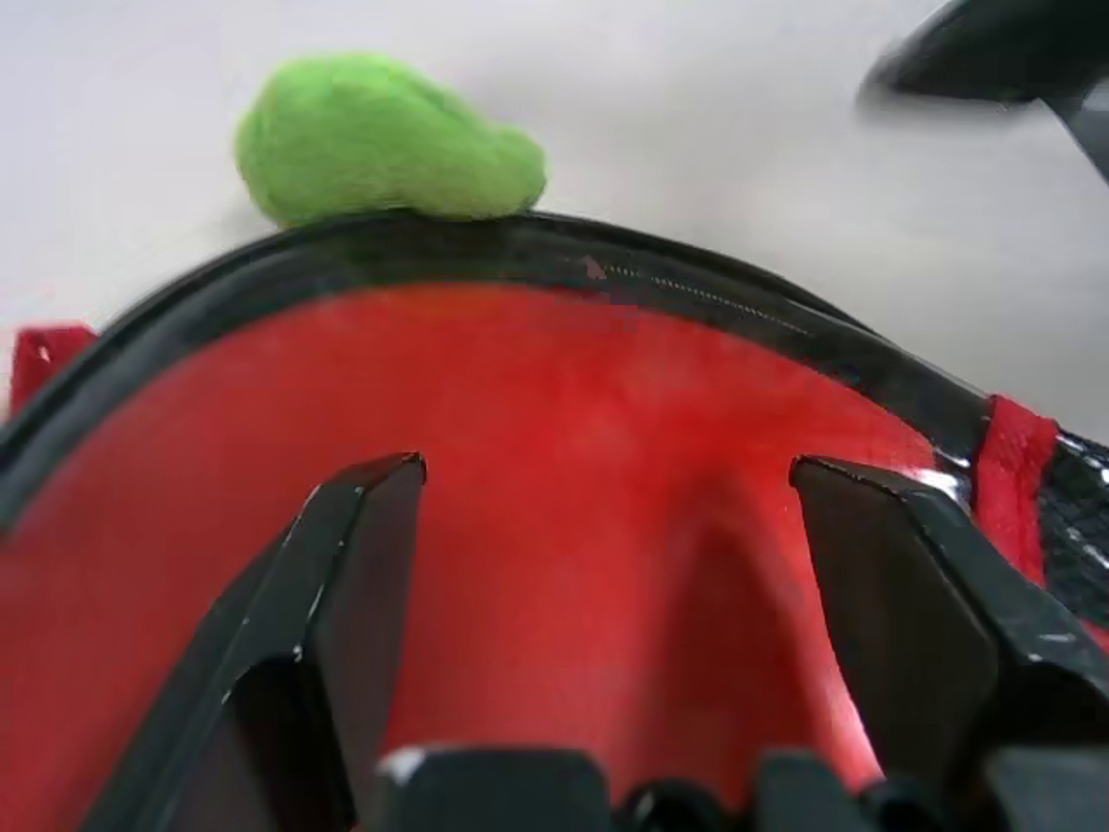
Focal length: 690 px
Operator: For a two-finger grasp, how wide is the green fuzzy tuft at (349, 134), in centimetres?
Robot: 3.2 centimetres
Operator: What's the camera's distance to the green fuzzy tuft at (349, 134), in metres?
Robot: 0.151 metres
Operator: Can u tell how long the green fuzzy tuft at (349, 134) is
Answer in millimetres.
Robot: 67 millimetres
